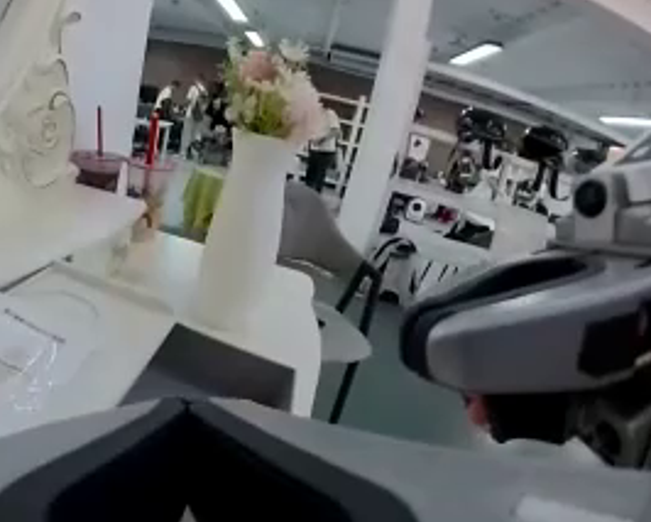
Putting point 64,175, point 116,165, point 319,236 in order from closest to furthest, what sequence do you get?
point 64,175 < point 116,165 < point 319,236

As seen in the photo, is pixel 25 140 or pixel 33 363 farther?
pixel 25 140

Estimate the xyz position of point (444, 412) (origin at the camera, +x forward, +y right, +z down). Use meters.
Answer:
(1.813, 0.586, 0.711)

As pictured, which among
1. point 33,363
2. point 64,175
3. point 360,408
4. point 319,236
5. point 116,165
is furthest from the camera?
point 360,408

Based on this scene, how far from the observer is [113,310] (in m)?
0.286

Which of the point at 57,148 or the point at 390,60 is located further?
the point at 390,60

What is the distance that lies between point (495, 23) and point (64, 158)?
449.3 centimetres

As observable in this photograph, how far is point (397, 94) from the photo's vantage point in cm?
245.0

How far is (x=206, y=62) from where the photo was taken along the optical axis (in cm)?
375.3

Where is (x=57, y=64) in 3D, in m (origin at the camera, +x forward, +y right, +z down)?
(0.344, -0.325, -0.254)

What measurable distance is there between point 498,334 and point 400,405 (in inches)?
69.95

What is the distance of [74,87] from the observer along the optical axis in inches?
15.97

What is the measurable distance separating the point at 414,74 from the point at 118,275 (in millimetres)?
2480

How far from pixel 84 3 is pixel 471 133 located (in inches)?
110.97

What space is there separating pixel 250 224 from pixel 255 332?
0.142 m

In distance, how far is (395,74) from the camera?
240.7cm

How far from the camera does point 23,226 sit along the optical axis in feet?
1.062

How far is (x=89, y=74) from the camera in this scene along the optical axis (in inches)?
17.31

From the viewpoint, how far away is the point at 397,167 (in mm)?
2953

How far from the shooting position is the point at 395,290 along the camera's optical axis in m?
2.654

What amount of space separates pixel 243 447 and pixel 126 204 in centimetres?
50.3

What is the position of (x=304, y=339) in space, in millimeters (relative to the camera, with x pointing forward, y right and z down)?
(501, -25, 104)

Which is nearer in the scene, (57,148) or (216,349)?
(216,349)
